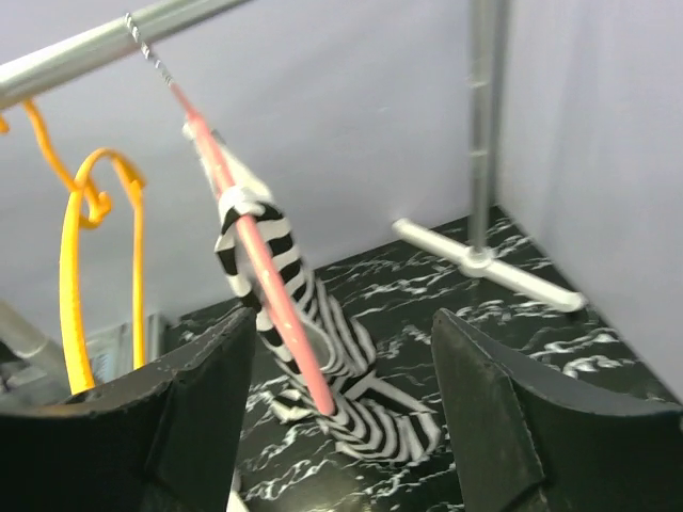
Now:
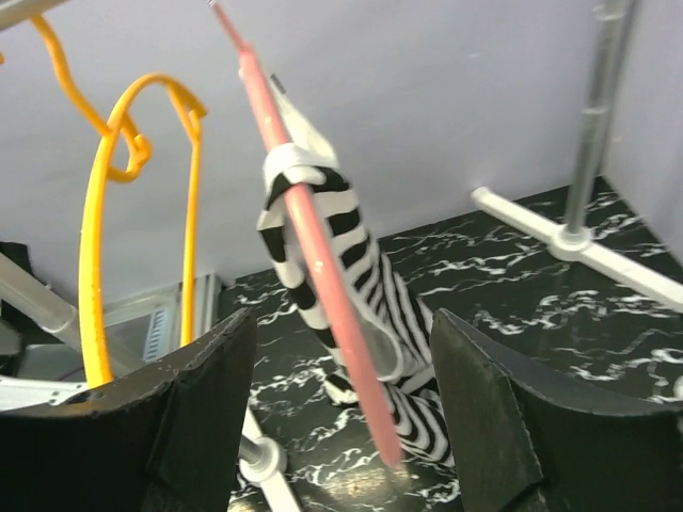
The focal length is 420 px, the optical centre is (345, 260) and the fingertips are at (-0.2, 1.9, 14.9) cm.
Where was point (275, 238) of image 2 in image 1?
[228, 259]
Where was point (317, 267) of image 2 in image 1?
[264, 276]
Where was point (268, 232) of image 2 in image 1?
[223, 252]
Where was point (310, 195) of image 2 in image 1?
[254, 223]
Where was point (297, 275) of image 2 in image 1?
[246, 286]
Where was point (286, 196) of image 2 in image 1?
[237, 224]
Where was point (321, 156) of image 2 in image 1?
[260, 194]
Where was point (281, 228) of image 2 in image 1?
[233, 249]
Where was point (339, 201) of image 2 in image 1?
[276, 227]
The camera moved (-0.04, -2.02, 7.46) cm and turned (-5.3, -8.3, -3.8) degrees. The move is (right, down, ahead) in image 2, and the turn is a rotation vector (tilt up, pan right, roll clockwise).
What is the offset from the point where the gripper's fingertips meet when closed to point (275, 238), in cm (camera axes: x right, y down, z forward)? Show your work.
Same point in image 1: (228, 259)
Lens distortion: small
Without the rotation = (228, 259) rotated by (5.3, 8.3, 3.8) degrees = (293, 215)
Disparity in y = 215 - 238 = -23 px
Pixels from centre = 215 - 260 = -45 px
Depth = (focal length * move down - pixels from centre * move ahead) / disparity = (420 * (-2.02) - (-45) * 7.46) / (-23) = (-848.4 - (-335.7)) / (-23) = -512.7 / (-23) = 22.3 cm
Right of the camera = (x - centre x) * depth / focal length = (275 - 345) * 22.3 / 420 = -3.7 cm
Down from the camera = (y - centre y) * depth / focal length = (238 - 260) * 22.3 / 420 = -1.2 cm
Offset = (right, down, depth) - fingertips = (-3.7, -1.2, 22.3) - (-0.2, 1.9, 14.9) = (-3.5, -3.1, 7.4) cm
Would the fingertips close on that exact spot? no
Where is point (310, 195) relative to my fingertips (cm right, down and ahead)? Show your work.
Same point in image 1: (254, 223)
Lens distortion: small
Without the rotation = (254, 223) rotated by (5.3, 8.3, 3.8) degrees = (319, 181)
Disparity in y = 181 - 195 = -14 px
Pixels from centre = 181 - 260 = -79 px
Depth = (focal length * move down - pixels from centre * move ahead) / disparity = (420 * (-2.02) - (-79) * 7.46) / (-14) = (-848.4 - (-589.34)) / (-14) = -259.06 / (-14) = 18.5 cm
Right of the camera = (x - centre x) * depth / focal length = (310 - 345) * 18.5 / 420 = -1.5 cm
Down from the camera = (y - centre y) * depth / focal length = (195 - 260) * 18.5 / 420 = -2.9 cm
Offset = (right, down, depth) - fingertips = (-1.5, -2.9, 18.5) - (-0.2, 1.9, 14.9) = (-1.3, -4.8, 3.6) cm
Would the fingertips close on that exact spot? no
